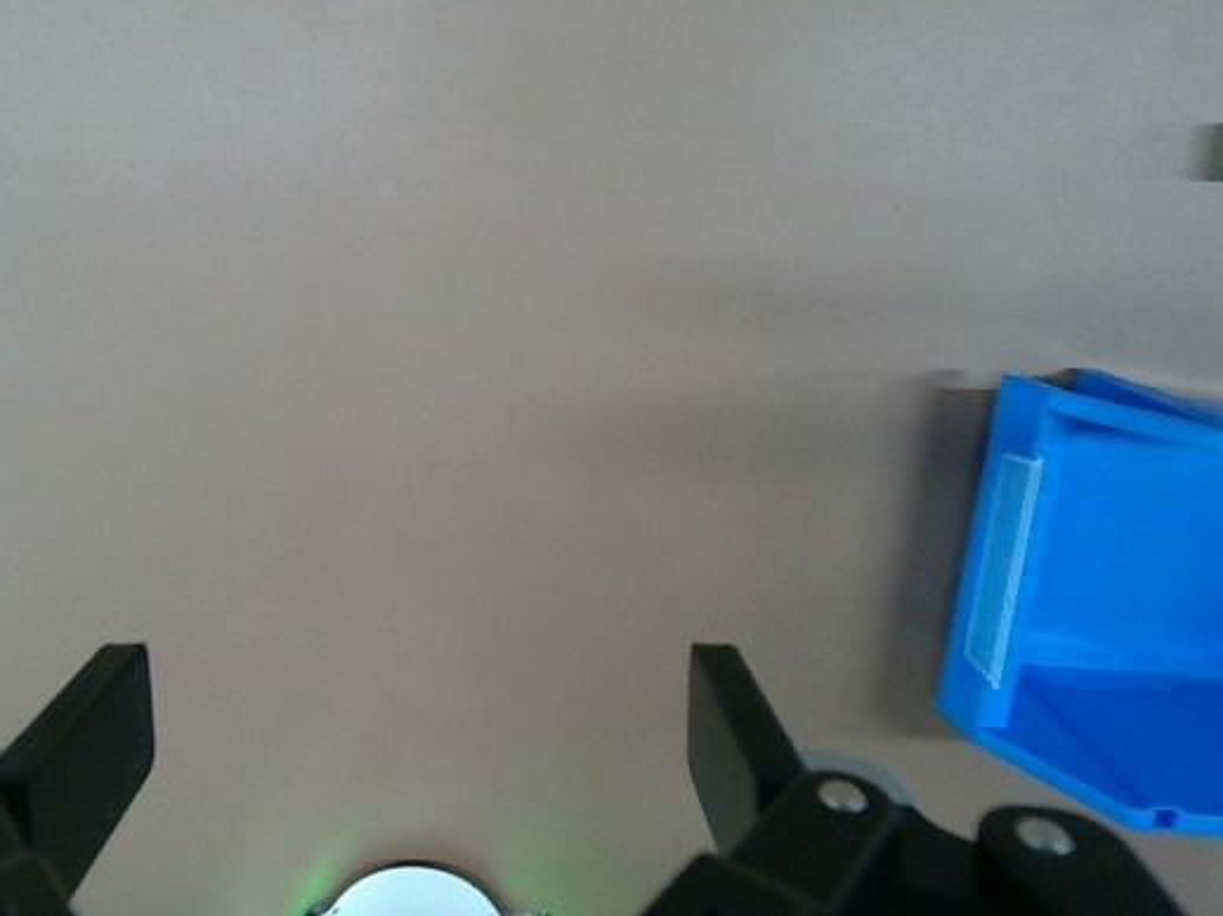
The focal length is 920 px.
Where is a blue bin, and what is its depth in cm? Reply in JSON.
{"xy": [1089, 638], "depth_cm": 64.8}
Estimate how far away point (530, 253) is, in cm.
61.5
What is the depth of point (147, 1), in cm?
59.0
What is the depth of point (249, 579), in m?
0.672
